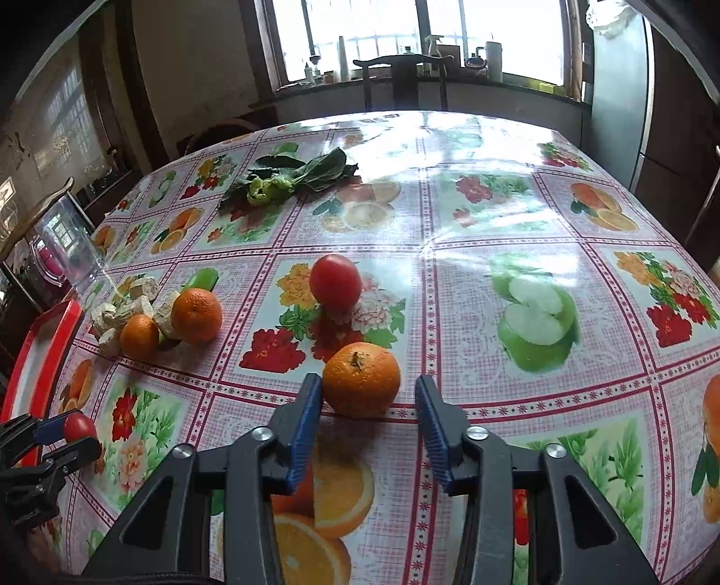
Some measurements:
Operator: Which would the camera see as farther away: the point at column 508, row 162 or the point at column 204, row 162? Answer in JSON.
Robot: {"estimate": "point at column 204, row 162"}
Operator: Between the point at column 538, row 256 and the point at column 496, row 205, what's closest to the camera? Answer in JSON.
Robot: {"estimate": "point at column 538, row 256"}
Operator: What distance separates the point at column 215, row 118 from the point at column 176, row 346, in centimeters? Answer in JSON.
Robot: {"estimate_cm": 176.4}
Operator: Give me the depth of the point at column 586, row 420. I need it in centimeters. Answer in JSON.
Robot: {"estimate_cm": 9.1}
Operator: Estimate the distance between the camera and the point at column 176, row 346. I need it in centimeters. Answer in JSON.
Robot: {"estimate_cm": 16.6}
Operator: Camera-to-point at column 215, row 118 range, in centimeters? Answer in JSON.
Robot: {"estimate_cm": 120.0}
